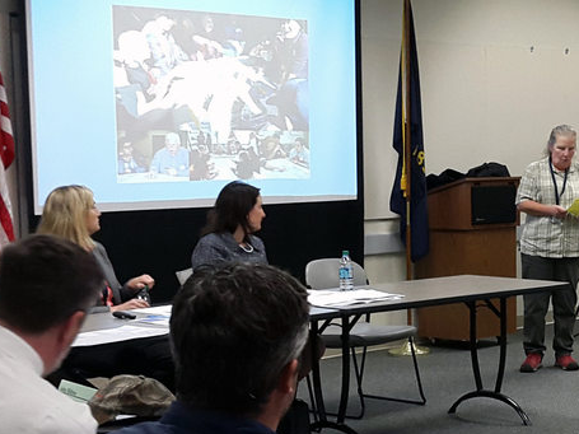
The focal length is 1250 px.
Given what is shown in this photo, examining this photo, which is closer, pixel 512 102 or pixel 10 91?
pixel 10 91

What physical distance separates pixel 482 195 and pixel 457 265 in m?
0.52

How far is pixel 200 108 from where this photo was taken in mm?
7450

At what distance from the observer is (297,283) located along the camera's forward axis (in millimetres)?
1818

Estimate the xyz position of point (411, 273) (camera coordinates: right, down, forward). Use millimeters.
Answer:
(853, 391, 8669)

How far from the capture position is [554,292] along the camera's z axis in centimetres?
762

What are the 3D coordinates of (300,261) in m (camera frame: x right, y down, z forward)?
(0.08, 0.28, 7.96)

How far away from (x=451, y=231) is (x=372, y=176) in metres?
0.67

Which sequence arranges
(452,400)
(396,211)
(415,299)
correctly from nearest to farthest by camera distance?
(415,299)
(452,400)
(396,211)

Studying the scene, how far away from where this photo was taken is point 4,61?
673 cm

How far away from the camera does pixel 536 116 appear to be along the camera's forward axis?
9604 millimetres

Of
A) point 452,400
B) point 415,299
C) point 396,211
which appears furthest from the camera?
point 396,211

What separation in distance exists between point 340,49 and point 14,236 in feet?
8.38

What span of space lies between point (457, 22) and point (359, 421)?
3.64 meters

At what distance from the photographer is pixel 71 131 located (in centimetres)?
690

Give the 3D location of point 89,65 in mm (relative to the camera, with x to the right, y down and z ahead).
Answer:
(-1082, -824, 6957)

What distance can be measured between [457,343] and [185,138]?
8.41 ft

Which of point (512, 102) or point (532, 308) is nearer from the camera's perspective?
point (532, 308)

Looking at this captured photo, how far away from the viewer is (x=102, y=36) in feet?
22.9

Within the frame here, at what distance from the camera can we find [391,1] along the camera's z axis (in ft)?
27.9

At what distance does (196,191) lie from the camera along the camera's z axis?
7.45 m

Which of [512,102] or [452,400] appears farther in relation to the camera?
[512,102]

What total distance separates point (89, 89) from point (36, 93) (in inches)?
13.2
